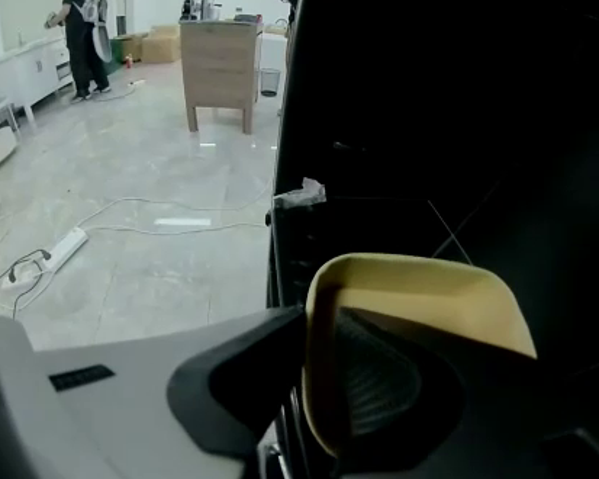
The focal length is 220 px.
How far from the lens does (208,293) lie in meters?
0.803

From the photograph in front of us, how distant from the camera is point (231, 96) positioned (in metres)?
1.251

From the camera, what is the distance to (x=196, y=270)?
2.785 feet

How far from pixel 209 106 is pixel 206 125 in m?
0.267

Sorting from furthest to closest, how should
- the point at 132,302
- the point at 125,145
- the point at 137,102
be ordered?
the point at 137,102, the point at 125,145, the point at 132,302

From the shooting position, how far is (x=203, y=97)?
48.36 inches

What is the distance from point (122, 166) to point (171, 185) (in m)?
0.438

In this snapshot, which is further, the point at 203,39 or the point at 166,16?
the point at 166,16

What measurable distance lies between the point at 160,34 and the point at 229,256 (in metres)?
4.825

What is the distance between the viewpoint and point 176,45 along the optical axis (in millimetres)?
2861

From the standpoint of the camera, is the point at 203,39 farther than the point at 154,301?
Yes

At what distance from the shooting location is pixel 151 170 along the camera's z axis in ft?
3.733

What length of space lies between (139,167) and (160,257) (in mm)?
700

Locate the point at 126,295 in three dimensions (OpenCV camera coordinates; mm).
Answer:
(-655, 233, 734)

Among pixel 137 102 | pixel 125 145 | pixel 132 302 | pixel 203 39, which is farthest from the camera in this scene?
pixel 137 102

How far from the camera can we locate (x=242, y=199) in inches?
43.63

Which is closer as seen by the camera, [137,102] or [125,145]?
[125,145]

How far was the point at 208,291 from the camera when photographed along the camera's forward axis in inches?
31.89

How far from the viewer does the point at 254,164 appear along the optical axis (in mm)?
1293

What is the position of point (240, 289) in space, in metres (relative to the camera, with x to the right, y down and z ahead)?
(-0.226, 0.193, 0.834)

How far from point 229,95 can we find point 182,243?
3.377 ft

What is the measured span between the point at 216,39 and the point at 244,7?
5341 mm

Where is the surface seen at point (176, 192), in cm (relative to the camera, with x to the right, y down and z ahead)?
(-65.7, -23.1, 107.0)
